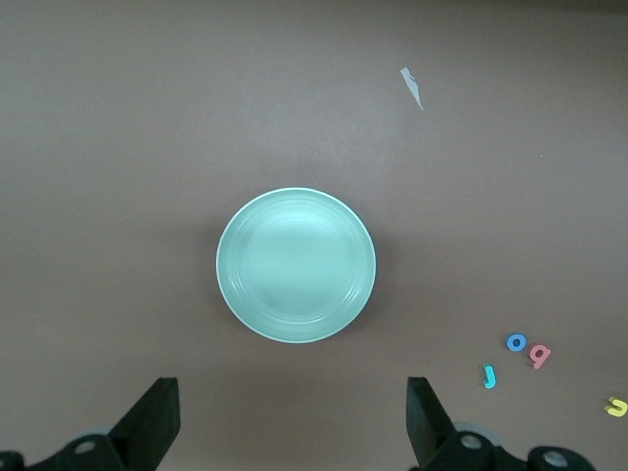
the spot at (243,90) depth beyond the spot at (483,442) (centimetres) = 37
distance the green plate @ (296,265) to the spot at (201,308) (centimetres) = 14
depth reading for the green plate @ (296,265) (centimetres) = 50
